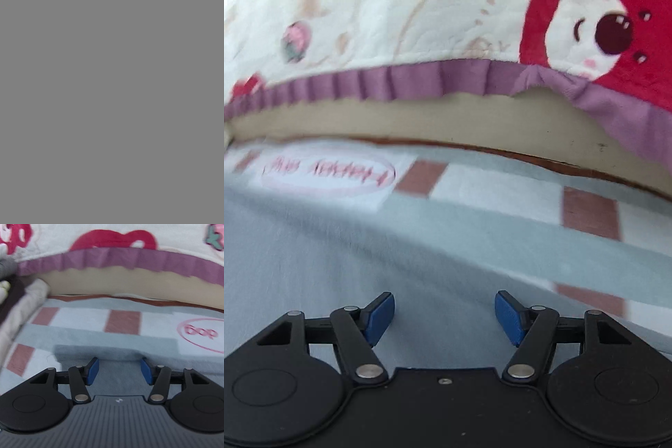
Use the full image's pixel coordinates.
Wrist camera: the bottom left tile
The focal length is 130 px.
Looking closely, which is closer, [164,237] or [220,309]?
[164,237]

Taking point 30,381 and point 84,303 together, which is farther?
point 84,303

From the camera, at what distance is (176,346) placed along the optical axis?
224 millimetres

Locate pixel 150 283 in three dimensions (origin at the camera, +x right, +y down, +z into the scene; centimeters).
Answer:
(8.8, -12.3, 27.2)

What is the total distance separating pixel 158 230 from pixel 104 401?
27.5cm

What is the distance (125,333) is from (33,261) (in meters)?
0.314

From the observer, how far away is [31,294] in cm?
30.3

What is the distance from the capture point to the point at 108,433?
0.136 ft

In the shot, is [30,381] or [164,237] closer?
[30,381]

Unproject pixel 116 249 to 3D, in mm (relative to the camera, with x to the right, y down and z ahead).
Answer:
(7, -179, 226)

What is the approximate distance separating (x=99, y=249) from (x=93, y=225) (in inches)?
2.27

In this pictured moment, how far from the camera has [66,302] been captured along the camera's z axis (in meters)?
0.332

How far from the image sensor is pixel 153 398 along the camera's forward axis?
0.201ft

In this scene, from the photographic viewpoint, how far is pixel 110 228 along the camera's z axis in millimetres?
192

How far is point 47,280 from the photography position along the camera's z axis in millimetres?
320

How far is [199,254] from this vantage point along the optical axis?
18.0 cm

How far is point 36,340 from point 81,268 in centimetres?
19.7
